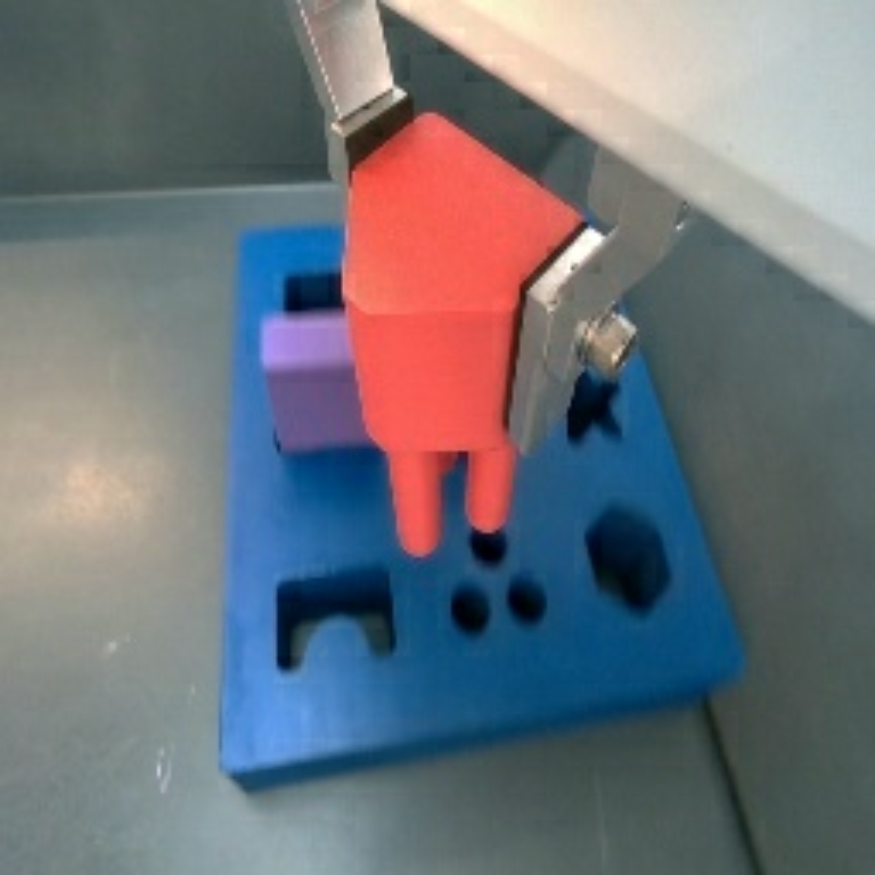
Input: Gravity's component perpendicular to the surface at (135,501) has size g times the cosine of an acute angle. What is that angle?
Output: 0 deg.
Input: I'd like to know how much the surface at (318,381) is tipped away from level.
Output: 90 deg.
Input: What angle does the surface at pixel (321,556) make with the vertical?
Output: 89 deg.
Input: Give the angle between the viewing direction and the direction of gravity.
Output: 33 deg.
